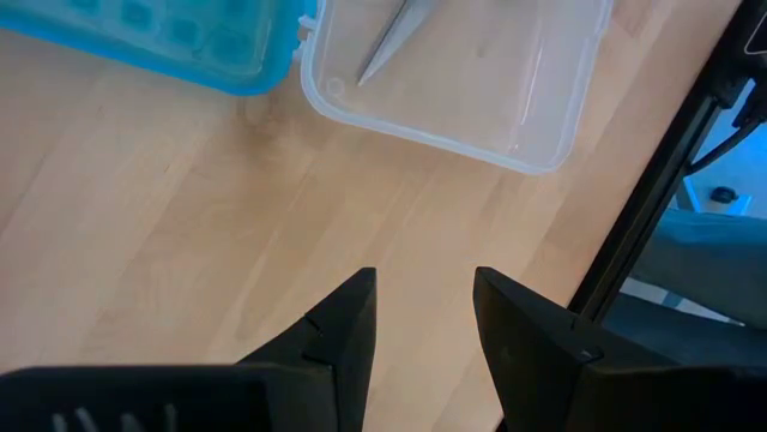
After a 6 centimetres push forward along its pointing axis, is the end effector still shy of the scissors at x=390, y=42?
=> yes
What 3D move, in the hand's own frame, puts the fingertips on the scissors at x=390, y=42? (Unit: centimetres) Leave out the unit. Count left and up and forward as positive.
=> (+0.9, +7.3, +11.6)
